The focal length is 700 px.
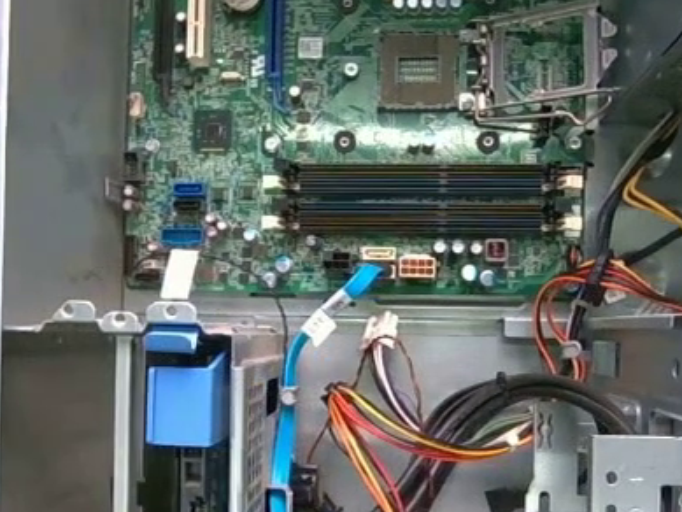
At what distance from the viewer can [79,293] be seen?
13.25 inches

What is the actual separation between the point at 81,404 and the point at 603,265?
25.8cm

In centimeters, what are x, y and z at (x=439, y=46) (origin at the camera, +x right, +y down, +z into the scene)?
(5.1, -10.9, 37.2)

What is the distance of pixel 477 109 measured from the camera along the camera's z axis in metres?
0.364

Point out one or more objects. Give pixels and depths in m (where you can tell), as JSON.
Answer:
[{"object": "disk", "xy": [181, 502], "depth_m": 0.228}, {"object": "blue cable", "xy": [286, 437]}]

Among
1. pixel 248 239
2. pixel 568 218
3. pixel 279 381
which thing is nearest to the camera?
pixel 279 381

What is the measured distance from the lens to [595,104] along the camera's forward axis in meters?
0.346

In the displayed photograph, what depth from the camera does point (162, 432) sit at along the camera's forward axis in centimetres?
22.6

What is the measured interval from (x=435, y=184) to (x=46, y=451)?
0.225 m

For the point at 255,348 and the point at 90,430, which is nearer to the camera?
the point at 255,348

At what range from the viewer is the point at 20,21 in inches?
11.39

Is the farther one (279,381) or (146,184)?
(146,184)

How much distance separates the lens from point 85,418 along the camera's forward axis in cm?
33.6

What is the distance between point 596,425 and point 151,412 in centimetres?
17.7

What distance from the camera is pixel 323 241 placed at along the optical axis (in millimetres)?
370

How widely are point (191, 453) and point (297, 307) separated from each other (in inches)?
6.06

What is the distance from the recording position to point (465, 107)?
366mm

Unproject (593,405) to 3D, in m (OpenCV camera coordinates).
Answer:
(0.101, 0.060, 0.272)
